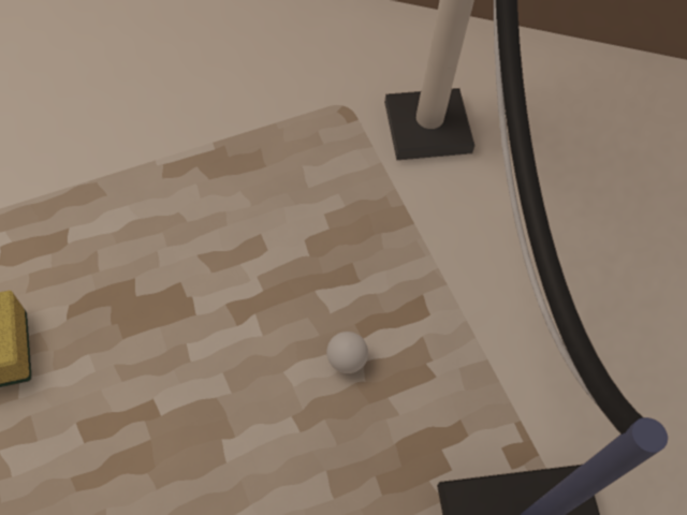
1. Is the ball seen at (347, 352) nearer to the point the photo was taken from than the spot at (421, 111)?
yes
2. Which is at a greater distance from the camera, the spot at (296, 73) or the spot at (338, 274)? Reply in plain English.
It would be the spot at (296, 73).
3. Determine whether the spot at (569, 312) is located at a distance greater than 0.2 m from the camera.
yes
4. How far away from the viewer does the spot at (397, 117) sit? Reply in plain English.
Its depth is about 0.66 m.
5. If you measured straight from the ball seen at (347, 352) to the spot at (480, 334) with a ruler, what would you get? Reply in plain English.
My estimate is 0.11 m.
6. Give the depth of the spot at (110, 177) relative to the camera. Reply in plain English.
Looks like 0.63 m.
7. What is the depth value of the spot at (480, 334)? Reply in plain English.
I'd estimate 0.59 m.
